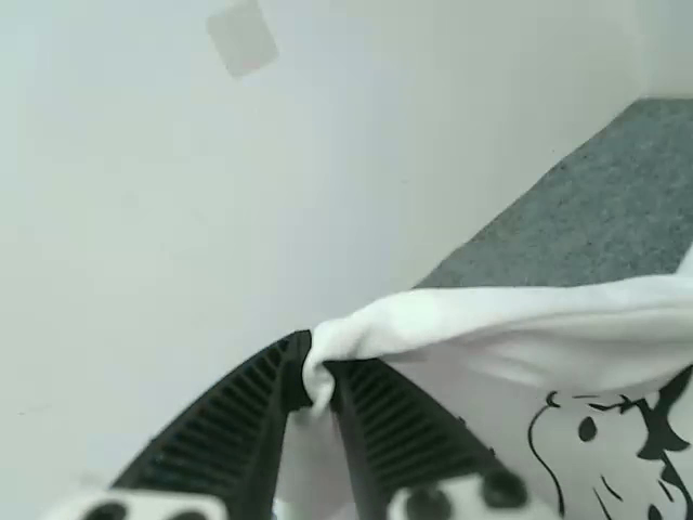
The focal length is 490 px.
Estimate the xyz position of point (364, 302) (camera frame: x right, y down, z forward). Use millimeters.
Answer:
(25, 54, 621)

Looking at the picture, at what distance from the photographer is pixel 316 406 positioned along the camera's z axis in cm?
12.4

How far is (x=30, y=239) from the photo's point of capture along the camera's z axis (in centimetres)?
43.9

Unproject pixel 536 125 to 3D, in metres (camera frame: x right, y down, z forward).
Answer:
(0.258, -0.182, 0.660)

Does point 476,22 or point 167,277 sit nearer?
point 167,277

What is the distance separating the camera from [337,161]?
552 mm

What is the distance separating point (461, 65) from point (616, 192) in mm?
249

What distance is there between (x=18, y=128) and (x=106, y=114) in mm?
70

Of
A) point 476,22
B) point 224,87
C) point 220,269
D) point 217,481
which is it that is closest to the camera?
point 217,481

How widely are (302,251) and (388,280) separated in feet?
0.417

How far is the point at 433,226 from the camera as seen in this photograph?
0.634 metres

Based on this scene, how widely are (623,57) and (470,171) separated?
292 mm

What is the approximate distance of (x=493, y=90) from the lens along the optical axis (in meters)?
0.614

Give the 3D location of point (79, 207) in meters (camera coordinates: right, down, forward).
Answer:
(-0.243, -0.049, 0.449)

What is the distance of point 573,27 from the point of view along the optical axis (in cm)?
63.9

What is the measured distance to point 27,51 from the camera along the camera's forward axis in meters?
0.399

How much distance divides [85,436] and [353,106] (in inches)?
17.85

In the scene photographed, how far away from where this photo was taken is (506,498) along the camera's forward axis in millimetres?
73

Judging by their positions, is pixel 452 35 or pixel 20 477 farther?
pixel 452 35

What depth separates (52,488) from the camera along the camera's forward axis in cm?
51.5

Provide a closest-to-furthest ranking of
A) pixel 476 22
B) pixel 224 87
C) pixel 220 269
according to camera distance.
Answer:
pixel 224 87 < pixel 220 269 < pixel 476 22

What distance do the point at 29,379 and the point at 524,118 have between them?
2.116 feet
